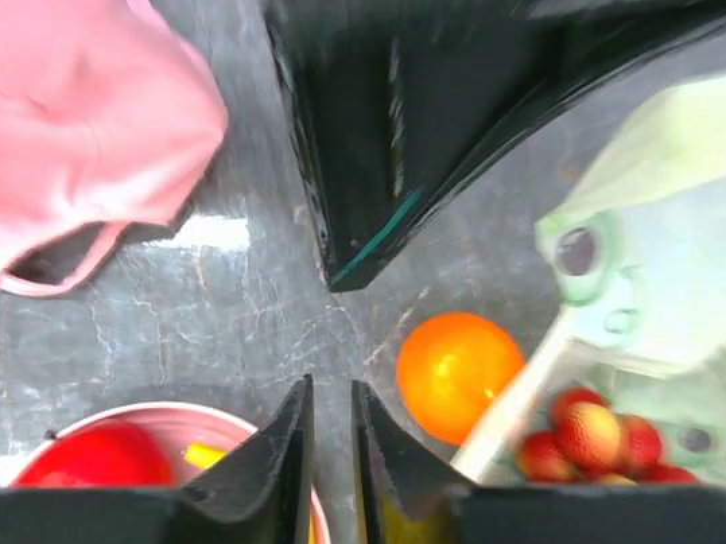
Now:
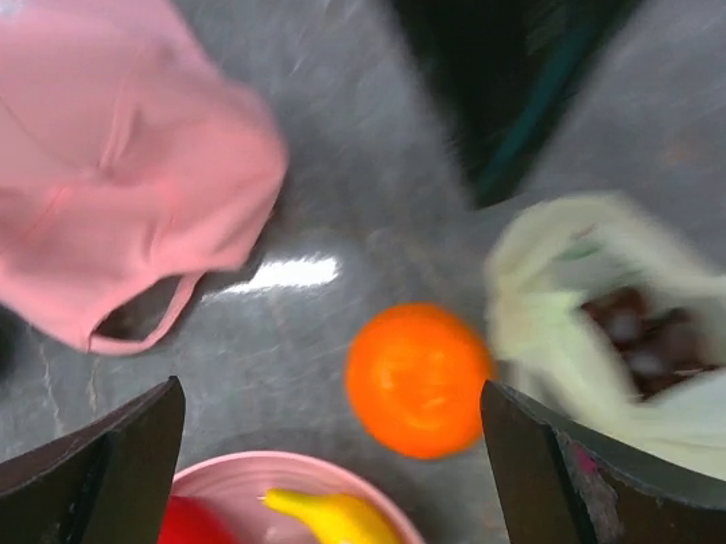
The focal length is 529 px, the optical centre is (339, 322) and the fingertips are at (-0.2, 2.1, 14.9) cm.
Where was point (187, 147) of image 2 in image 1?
[126, 94]
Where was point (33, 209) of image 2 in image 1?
out of view
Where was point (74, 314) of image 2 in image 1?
out of view
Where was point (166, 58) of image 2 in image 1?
[116, 1]
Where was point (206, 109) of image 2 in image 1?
[150, 60]
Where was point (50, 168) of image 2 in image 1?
out of view
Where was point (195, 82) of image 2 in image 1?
[144, 33]
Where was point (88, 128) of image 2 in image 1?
[24, 59]
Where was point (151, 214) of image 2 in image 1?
[79, 157]
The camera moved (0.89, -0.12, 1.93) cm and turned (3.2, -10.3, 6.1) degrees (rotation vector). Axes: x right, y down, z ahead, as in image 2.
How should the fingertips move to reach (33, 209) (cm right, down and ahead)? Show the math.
Match in image 1: out of view, so can't triangulate
Depth ≈ 30.6 cm
Right of the camera ≈ -18.0 cm
Down from the camera ≈ -6.6 cm
From the fingertips = (right, down, depth) - fingertips = (-18.0, -6.6, 30.6) - (-0.2, 2.1, 14.9) = (-17.8, -8.7, 15.7) cm
Between the fingers? no
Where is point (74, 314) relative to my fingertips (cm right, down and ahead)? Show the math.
Match in image 1: out of view, so can't triangulate
Depth ≈ 29.5 cm
Right of the camera = (x - centre x) * depth / focal length = (74 - 339) * 29.5 / 529 = -14.8 cm
Down from the camera = (y - centre y) * depth / focal length = (314 - 322) * 29.5 / 529 = -0.4 cm
From the fingertips = (right, down, depth) - fingertips = (-14.8, -0.4, 29.5) - (-0.2, 2.1, 14.9) = (-14.6, -2.5, 14.6) cm
Between the fingers? no
